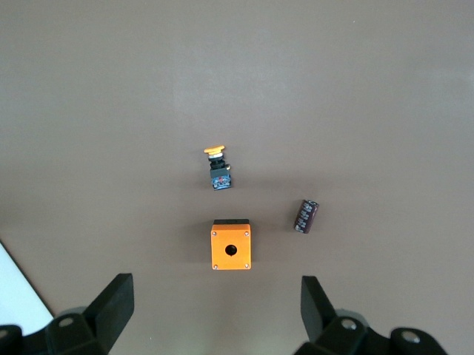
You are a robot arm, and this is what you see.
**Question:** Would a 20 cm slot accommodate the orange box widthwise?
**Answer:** Yes

